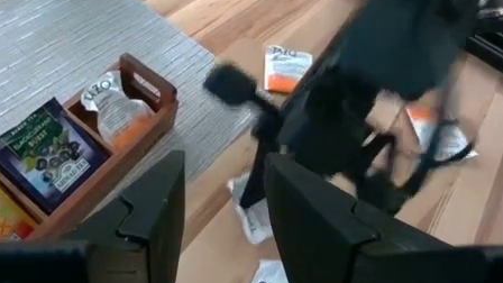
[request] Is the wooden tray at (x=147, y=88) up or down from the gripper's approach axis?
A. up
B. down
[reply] B. down
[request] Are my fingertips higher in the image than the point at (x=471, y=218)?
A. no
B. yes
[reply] B. yes
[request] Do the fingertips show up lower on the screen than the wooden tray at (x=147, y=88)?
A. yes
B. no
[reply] A. yes
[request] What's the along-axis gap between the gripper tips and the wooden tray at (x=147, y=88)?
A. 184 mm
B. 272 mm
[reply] B. 272 mm
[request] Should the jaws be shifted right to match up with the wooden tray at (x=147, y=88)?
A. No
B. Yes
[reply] A. No
